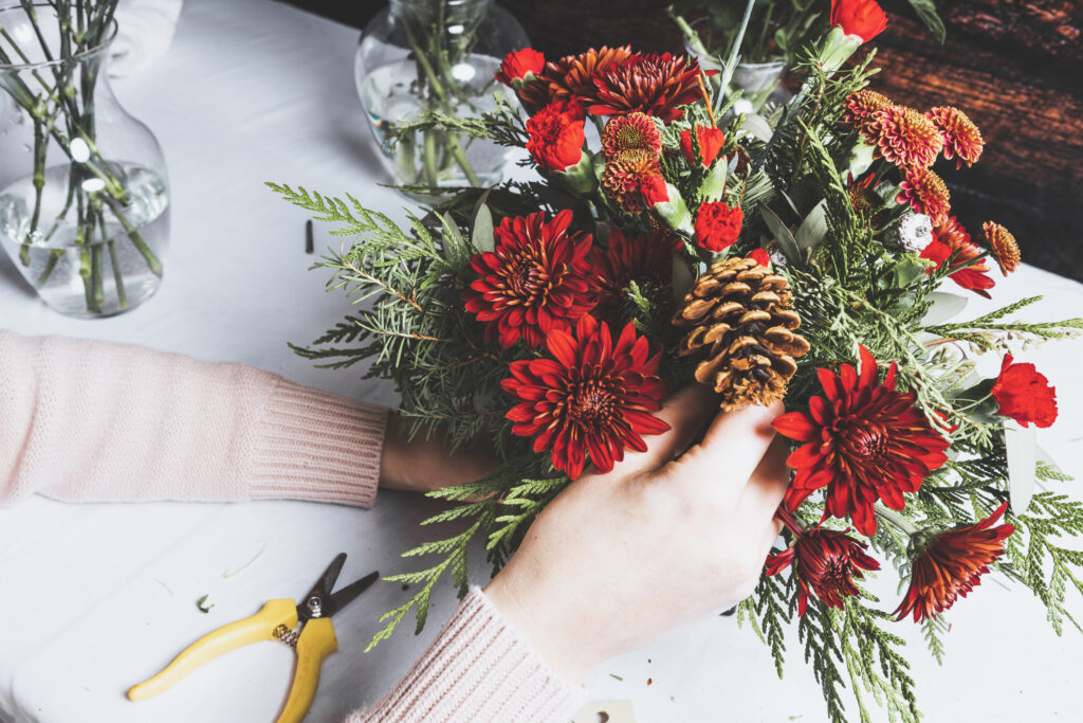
The direct distance between the pine cone at (741, 331) and the surface at (456, 451) works out to 264 millimeters.
For the yellow shear handle at (219, 645) versus the pine cone at (741, 331), closer to the camera is the pine cone.
Seen from the camera, the orange chrysanthemum at (952, 566) lies at a depth of 507 millimeters.
Given the surface at (496, 292) and the surface at (83, 452), the farther one from the lens is the surface at (83, 452).
Seen from the camera, the surface at (332, 494) lies at a depth of 683 millimeters.
Measured point to point, the orange chrysanthemum at (952, 566) and the yellow shear handle at (219, 645) are 411 millimeters apart.
